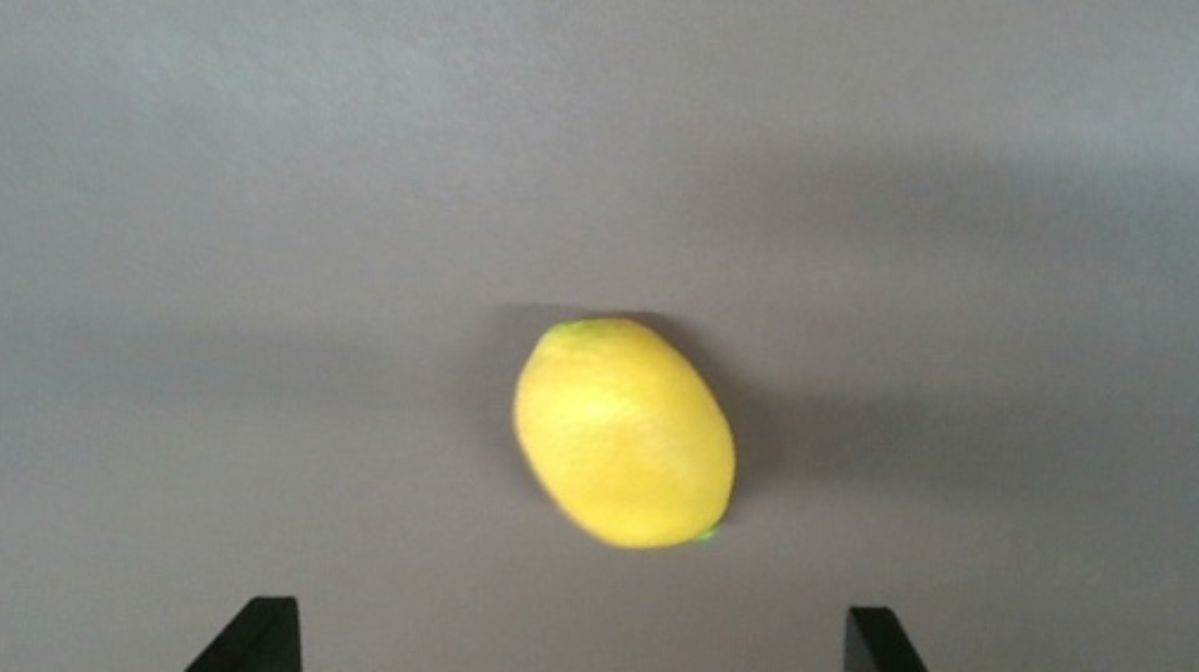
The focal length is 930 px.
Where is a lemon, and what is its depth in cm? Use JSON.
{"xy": [625, 432], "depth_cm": 29.4}
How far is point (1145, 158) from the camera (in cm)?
32.1
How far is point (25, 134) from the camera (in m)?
0.340
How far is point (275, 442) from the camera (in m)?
0.357
